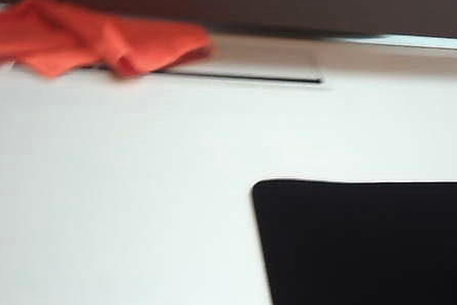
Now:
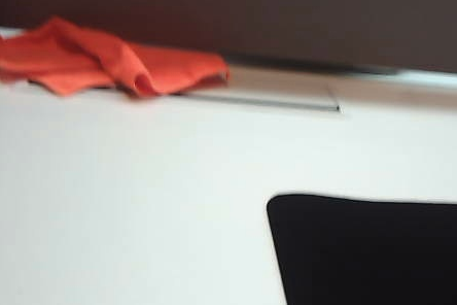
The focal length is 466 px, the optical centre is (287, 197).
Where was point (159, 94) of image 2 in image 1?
[143, 73]
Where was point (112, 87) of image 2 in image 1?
[97, 66]
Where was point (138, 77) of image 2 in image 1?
[121, 58]
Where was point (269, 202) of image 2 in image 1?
[252, 188]
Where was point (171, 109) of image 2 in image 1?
[156, 88]
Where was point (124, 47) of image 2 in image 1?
[106, 26]
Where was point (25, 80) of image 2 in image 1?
[11, 62]
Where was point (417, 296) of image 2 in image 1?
[385, 280]
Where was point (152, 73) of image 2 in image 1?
[136, 51]
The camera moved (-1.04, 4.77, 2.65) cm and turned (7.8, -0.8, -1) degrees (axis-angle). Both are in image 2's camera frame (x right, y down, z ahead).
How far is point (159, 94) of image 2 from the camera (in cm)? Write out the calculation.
In image 1: (143, 73)
Lens distortion: small
With the camera's turn undone = (143, 73) rotated by (-7.8, 0.8, 1) degrees = (155, 137)
Parallax in y = 137 - 94 = 43 px
Pixels from centre = 137 - 197 = -60 px
Depth = (focal length · move down - pixels from centre · move ahead) / parallax = (466 · 4.77 - (-60) · 2.65) / 43 = (2222.82 - (-159)) / 43 = 2381.82 / 43 = 55.4 cm
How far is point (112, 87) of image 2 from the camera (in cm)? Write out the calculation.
In image 1: (97, 66)
Lens distortion: small
With the camera's turn undone = (97, 66) rotated by (-7.8, 0.8, 1) degrees = (112, 130)
Parallax in y = 130 - 87 = 43 px
Pixels from centre = 130 - 197 = -67 px
Depth = (focal length · move down - pixels from centre · move ahead) / parallax = (466 · 4.77 - (-67) · 2.65) / 43 = (2222.82 - (-177.55)) / 43 = 2400.37 / 43 = 55.8 cm
